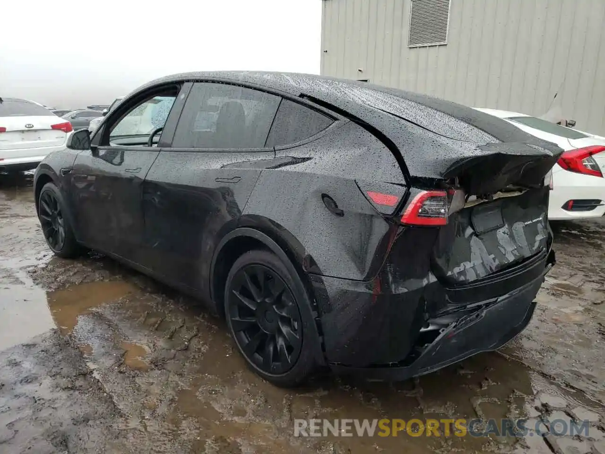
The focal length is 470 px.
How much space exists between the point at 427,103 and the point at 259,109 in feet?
2.96

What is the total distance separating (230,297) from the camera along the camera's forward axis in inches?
103

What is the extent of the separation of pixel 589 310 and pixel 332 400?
223 cm

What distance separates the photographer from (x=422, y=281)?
1.97m

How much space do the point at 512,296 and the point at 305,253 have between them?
1.04 m

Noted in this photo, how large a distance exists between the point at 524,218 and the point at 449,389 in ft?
3.21

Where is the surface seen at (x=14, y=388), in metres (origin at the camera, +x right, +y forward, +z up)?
(-1.51, 2.47, -0.85)

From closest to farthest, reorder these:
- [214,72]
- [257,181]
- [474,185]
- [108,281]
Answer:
[474,185], [257,181], [214,72], [108,281]

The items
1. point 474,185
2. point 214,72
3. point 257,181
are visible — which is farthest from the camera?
point 214,72

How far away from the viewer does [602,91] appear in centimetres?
700

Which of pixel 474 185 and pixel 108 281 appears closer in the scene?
pixel 474 185

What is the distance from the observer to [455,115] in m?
2.38

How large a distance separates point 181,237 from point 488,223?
5.69 ft

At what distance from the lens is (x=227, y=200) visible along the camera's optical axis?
2516 millimetres

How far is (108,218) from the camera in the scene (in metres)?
3.52

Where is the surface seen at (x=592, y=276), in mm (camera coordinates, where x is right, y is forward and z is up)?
(2532, 4113, -435)

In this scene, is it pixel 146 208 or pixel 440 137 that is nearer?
pixel 440 137

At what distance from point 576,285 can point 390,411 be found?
97.6 inches

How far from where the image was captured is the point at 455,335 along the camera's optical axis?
203 centimetres

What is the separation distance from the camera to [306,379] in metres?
2.32

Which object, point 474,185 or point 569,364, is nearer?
point 474,185

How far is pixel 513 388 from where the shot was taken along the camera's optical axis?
2500mm

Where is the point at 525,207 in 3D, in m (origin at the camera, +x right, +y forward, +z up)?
(1.16, 2.45, 0.10)
